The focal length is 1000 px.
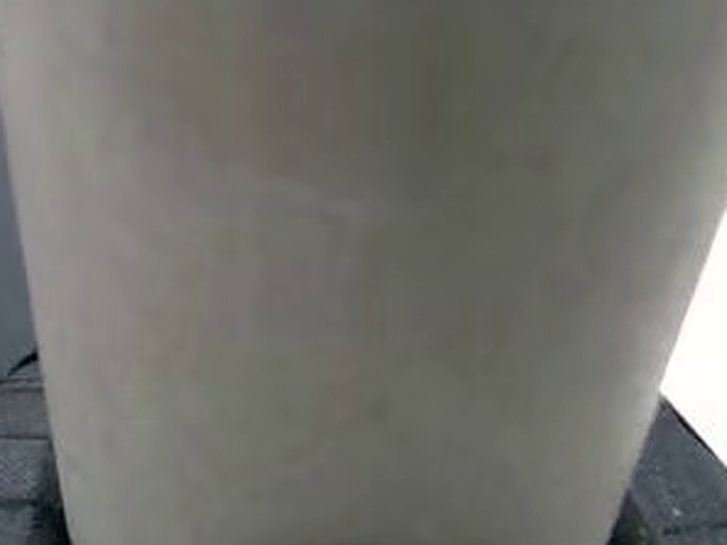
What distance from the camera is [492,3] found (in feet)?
0.14

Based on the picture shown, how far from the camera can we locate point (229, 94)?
0.149 ft

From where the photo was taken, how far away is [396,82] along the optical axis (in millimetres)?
45

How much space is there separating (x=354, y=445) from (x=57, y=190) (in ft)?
0.07

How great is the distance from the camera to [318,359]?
0.163 ft

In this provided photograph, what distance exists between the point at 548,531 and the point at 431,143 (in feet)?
0.08

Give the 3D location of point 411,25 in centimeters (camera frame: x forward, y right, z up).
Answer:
(4.4, 0.2, 1.1)

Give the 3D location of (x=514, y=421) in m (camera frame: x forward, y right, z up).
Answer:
(0.053, 0.008, -0.008)

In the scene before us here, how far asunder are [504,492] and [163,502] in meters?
0.02

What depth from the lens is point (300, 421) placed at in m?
0.05

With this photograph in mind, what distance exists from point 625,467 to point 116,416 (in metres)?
0.03

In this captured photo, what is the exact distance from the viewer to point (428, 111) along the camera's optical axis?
1.81 inches

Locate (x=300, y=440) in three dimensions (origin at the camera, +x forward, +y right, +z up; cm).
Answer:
(5.1, -0.3, -0.9)

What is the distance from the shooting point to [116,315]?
0.166 feet

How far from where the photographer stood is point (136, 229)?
4.9 cm

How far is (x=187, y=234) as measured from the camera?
0.158ft
